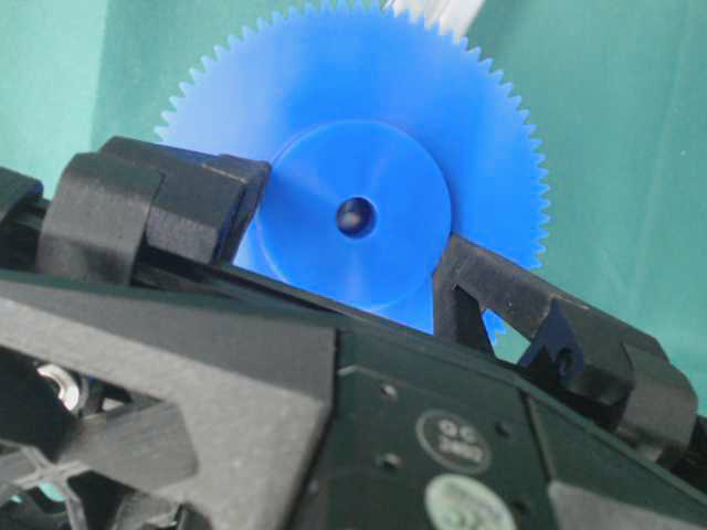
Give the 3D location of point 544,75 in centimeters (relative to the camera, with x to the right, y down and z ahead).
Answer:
(7.5, -7.7, 27.7)

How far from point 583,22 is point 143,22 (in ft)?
0.545

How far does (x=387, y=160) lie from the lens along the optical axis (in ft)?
0.555

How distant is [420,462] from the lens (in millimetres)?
86

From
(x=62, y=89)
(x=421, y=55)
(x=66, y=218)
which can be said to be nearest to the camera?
(x=66, y=218)

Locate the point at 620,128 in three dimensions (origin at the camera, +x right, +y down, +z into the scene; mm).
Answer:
(107, -57, 282)

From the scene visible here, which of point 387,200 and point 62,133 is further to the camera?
point 62,133

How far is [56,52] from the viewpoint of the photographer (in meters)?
0.268

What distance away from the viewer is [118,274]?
11.3 centimetres

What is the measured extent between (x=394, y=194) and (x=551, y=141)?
5.31 inches

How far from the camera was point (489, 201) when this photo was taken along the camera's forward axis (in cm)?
17.6

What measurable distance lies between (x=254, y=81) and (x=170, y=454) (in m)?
0.100

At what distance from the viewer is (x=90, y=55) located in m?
0.269

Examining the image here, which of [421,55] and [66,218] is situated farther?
[421,55]

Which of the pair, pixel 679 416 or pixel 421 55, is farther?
pixel 421 55

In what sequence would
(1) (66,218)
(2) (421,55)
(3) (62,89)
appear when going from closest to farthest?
(1) (66,218) → (2) (421,55) → (3) (62,89)

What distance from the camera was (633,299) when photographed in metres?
0.297

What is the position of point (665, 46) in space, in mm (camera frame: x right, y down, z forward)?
(122, -88, 277)

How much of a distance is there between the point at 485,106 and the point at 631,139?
0.452ft

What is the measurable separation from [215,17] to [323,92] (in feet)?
0.393

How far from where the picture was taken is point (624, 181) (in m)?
0.286

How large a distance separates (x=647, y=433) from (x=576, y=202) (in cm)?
18.0

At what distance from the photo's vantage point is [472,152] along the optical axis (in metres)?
0.173
